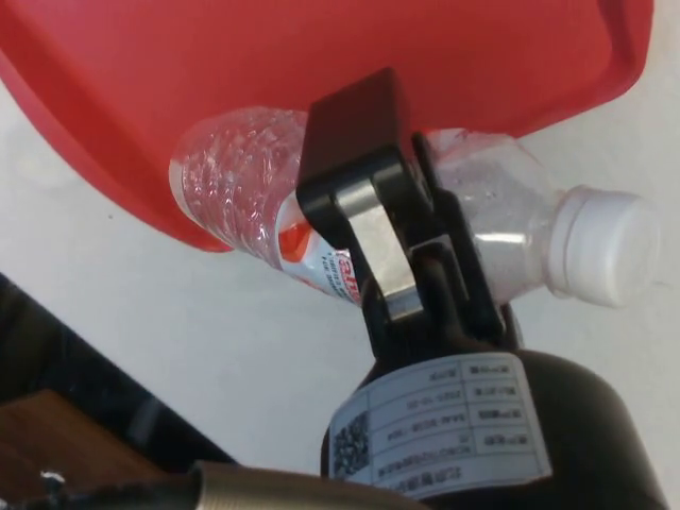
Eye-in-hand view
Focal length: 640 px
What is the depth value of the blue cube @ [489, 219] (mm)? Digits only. not in this picture
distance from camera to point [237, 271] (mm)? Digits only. 564
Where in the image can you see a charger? can't see any charger
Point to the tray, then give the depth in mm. [320, 63], 411 millimeters
